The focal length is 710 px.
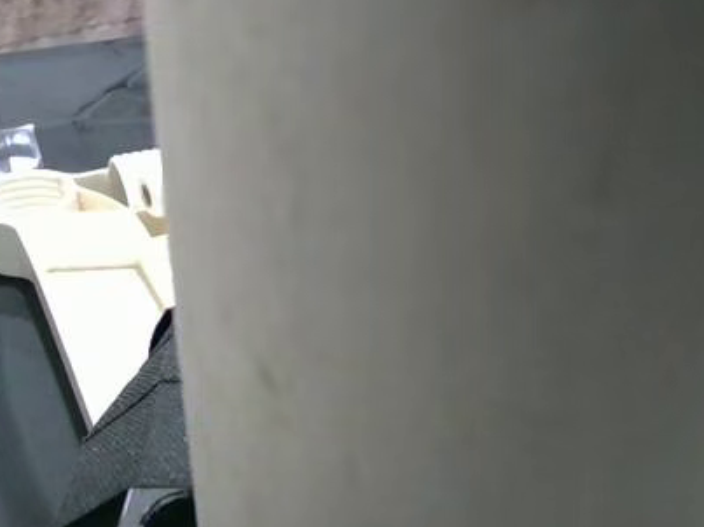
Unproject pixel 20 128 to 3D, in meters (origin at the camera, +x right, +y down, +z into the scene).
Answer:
(-0.235, -0.096, 0.479)

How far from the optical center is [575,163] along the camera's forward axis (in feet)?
0.159

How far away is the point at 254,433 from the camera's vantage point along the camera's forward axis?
5.9 cm

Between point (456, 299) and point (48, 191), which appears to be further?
point (48, 191)

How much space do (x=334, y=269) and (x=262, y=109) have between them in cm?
1.3

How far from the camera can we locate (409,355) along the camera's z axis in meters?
0.054

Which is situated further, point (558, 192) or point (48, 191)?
point (48, 191)

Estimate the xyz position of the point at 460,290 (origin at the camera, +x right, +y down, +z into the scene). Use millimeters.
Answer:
(8, 2, 52)

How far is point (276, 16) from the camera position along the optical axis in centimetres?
4.9

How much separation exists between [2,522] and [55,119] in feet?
1.107

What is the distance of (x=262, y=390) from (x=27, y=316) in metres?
0.295

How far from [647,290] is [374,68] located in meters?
0.025

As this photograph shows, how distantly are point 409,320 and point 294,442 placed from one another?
0.047ft

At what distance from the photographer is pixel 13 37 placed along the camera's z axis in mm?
886

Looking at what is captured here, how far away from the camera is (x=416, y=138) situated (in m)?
0.050

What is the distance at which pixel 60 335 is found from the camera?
283 mm

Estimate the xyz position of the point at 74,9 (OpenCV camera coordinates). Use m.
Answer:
(-0.378, -0.346, 0.911)

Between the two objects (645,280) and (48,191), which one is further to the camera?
(48,191)

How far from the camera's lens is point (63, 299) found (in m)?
0.300

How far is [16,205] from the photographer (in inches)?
13.29

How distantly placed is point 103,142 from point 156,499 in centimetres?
43.5
